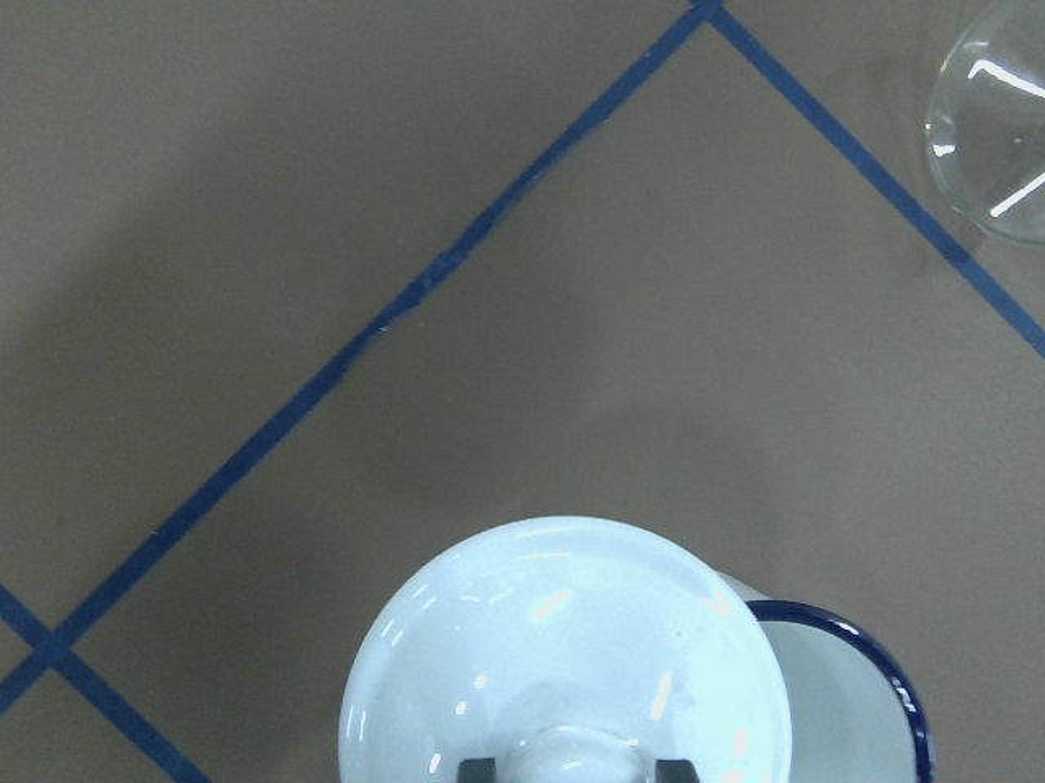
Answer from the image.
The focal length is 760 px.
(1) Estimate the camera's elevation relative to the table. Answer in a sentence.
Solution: The camera is 0.329 meters above the table.
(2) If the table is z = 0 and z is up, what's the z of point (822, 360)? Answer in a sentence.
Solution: Point (822, 360) is 0.000 meters above the table.
